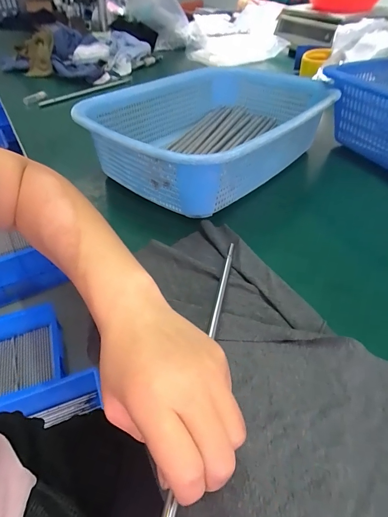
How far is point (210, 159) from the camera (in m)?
0.43
